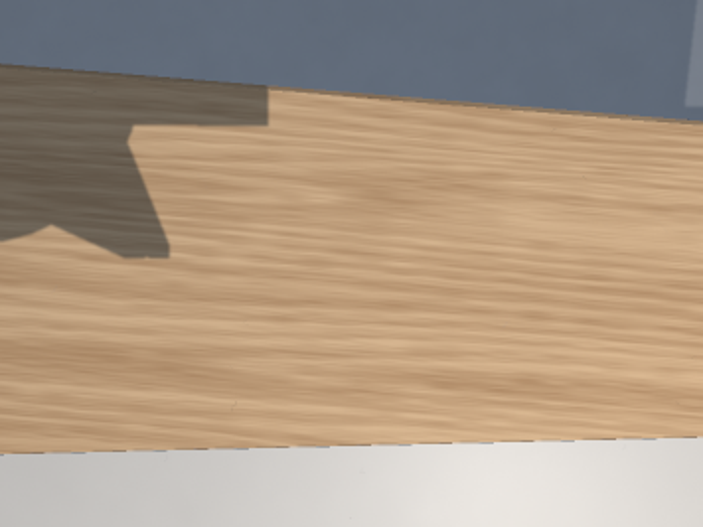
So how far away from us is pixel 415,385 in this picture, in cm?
about 29.9 centimeters

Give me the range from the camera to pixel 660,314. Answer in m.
about 0.302 meters

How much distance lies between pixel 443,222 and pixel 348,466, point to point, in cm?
about 9.6 centimeters

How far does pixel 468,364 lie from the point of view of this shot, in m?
about 0.300 meters

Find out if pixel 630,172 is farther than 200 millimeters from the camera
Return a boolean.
true

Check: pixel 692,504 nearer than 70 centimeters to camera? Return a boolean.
true

